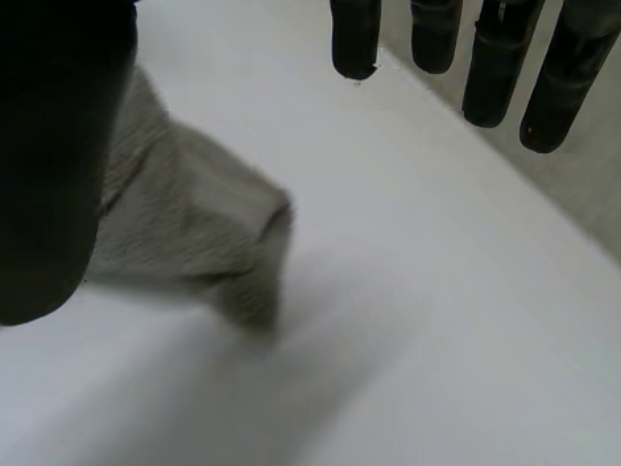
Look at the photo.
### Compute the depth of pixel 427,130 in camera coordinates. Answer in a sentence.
It's about 25.3 inches away.

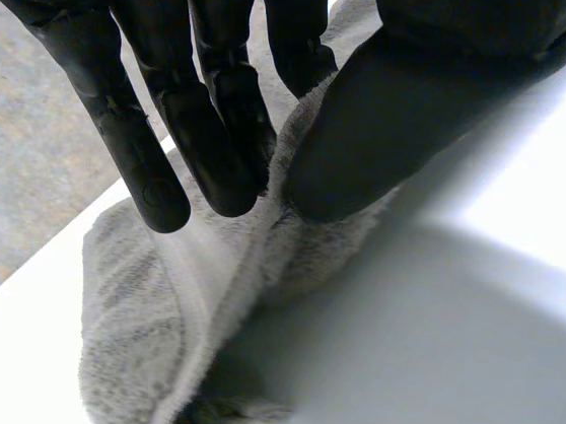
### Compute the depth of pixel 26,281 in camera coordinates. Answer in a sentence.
It's about 21.7 inches away.

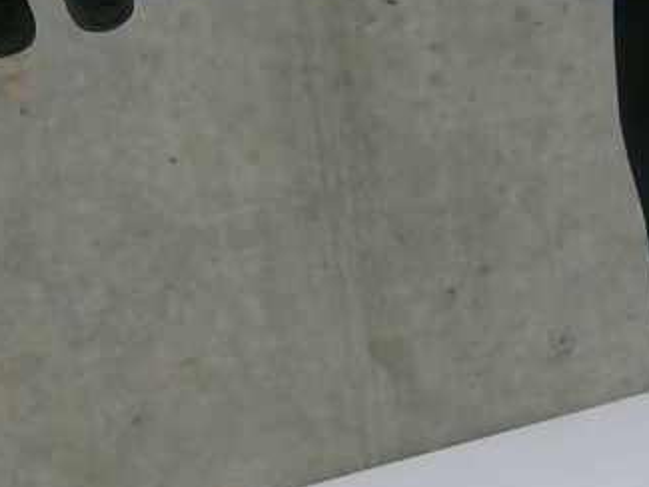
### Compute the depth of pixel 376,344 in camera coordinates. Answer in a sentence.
It's about 28.9 inches away.

